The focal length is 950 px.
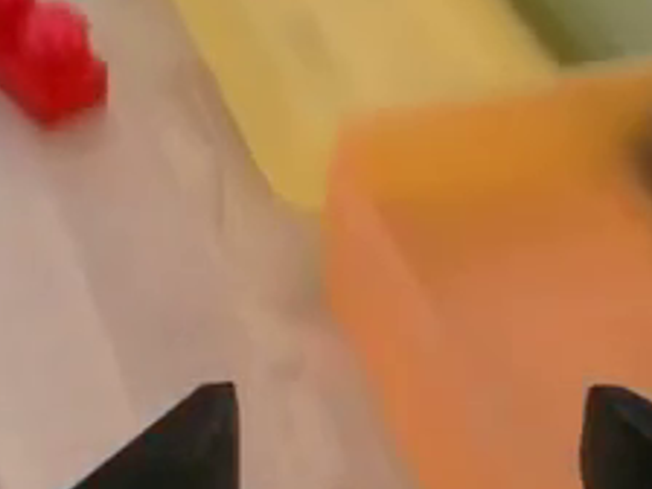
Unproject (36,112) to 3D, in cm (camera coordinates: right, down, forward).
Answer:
(-10.9, -5.0, 35.7)

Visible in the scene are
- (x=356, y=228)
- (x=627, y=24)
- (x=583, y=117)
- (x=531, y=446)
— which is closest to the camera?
(x=356, y=228)

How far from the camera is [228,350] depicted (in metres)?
0.33

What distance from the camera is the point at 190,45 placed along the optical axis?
15.97 inches

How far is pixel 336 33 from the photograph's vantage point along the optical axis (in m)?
0.43

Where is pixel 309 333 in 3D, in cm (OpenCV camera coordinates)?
(-0.6, 3.2, 33.7)

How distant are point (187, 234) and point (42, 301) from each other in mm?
59

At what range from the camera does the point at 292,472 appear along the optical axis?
31.1cm

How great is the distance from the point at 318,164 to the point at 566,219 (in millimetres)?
127

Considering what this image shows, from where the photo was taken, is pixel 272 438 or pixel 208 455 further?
pixel 272 438

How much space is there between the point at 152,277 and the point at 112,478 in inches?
10.17

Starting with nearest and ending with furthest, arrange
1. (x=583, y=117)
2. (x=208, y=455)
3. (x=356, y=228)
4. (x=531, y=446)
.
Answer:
(x=208, y=455)
(x=356, y=228)
(x=531, y=446)
(x=583, y=117)

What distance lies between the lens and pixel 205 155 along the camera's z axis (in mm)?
372

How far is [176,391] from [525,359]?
0.447ft

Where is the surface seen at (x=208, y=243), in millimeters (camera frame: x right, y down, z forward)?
(-44, 0, 349)

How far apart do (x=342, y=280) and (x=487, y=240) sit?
3.26 inches

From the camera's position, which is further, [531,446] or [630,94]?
[630,94]

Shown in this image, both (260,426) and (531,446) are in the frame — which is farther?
(531,446)

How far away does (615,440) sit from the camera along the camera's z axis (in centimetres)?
9.4

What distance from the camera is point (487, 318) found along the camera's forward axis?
365 mm

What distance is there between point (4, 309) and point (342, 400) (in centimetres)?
11.8

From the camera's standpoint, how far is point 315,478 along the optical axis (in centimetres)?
31.2

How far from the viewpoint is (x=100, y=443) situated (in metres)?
0.30
